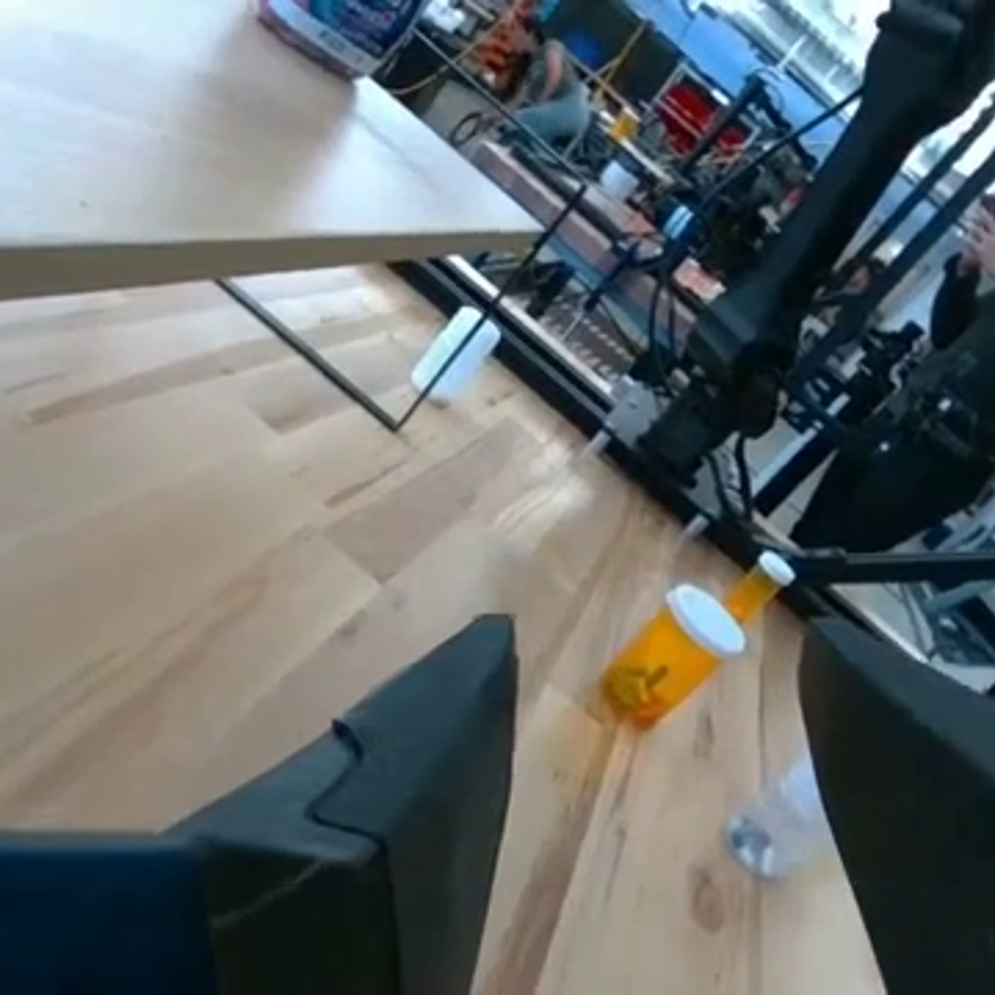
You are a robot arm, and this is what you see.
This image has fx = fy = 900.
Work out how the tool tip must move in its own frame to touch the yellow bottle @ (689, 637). The gripper should go 35 millimetres right, 152 millimetres down and 290 millimetres forward.
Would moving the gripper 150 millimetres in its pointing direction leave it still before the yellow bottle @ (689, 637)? yes
